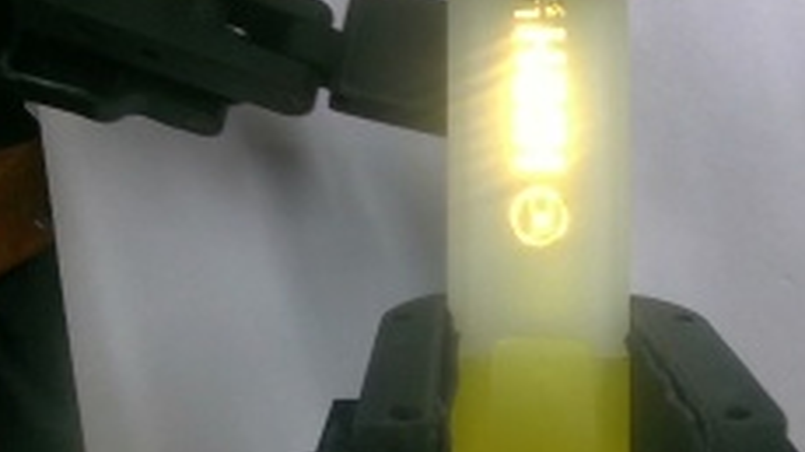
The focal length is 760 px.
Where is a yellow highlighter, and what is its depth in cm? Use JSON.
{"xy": [537, 5], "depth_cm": 8.6}
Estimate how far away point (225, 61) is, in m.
0.12
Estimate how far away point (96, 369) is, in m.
0.18
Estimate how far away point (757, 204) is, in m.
0.17
